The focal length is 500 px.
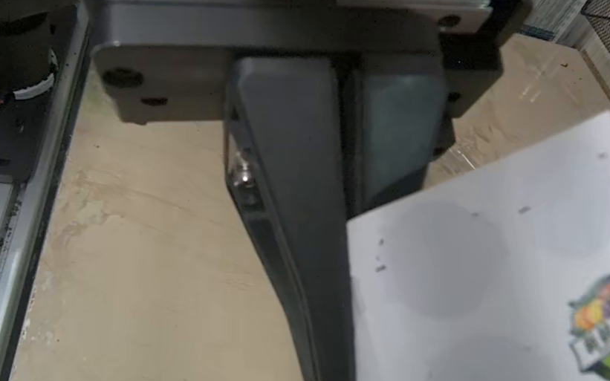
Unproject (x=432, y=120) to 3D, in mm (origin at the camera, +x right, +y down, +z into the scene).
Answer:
(31, -16, 116)

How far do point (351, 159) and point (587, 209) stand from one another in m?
0.050

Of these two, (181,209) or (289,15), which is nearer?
(289,15)

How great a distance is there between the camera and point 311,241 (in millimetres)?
107

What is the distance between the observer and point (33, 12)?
1.156 feet

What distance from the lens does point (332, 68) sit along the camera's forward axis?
10.9cm

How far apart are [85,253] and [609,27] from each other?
71.1 centimetres

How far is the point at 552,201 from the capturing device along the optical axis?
3.85 inches

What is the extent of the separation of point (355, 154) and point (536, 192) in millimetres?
39

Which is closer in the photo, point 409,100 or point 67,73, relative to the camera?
point 409,100

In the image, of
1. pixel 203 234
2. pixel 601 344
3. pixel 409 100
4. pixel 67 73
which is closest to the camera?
pixel 601 344

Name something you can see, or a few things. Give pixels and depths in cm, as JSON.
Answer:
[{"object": "sticker sheet", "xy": [521, 343], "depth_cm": 9.6}]

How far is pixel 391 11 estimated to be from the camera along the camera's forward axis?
0.114 metres

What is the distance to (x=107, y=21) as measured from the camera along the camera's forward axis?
101mm

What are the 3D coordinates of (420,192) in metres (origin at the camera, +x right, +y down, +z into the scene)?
(0.025, 0.000, 0.106)

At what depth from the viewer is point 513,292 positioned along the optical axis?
0.321 feet

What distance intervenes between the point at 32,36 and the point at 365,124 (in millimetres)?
361

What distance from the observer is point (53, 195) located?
0.394 meters
